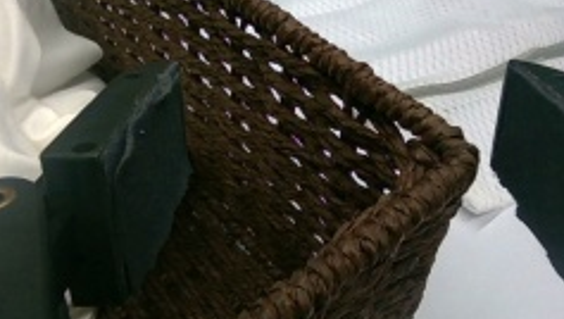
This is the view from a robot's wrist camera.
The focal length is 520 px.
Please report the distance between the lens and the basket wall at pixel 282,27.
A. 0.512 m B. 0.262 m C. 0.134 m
C
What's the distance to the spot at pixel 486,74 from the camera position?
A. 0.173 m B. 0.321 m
B
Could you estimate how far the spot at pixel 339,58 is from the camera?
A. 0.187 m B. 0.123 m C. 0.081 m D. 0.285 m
B
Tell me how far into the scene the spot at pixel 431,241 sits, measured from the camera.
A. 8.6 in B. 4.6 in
B
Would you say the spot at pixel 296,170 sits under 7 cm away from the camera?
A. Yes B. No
B
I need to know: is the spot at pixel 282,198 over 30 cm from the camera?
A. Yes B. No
B
